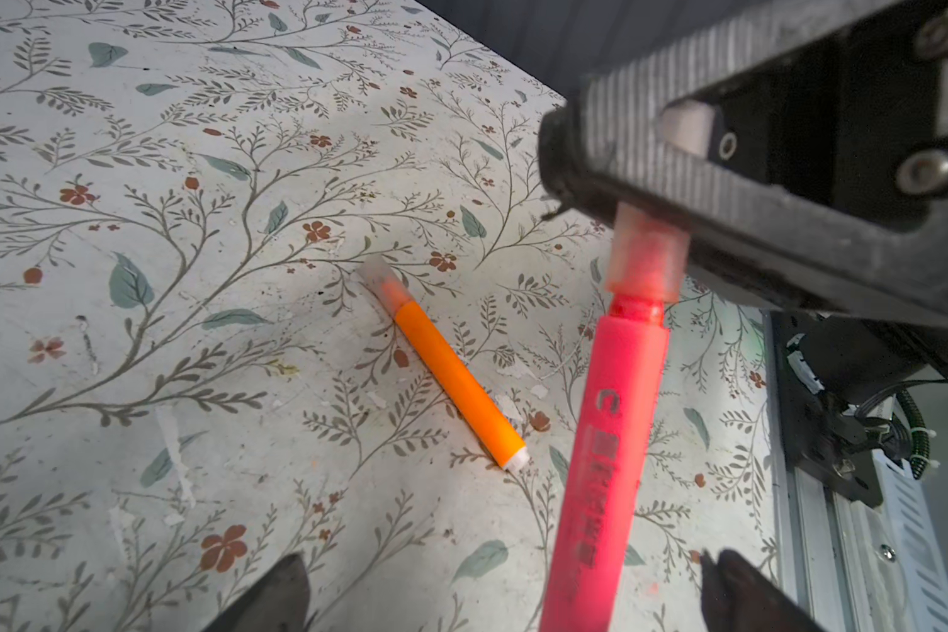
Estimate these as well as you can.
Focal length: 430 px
Prompt: Seen from the camera, does reaching the pink pen seen at x=648, y=243 from its left put the hand between the orange pen seen at x=493, y=429 and the pink pen seen at x=648, y=243?
Response: yes

Prompt: Suppose the orange pen seen at x=493, y=429 leans over sideways onto the pink pen seen at x=648, y=243. Which side of the orange pen seen at x=493, y=429 should be propped, right or left, camera's view?
Response: right

Prompt: Relative to the pink pen seen at x=648, y=243, does the orange pen seen at x=493, y=429 belong to the background or the foreground of the shot?
Response: the background

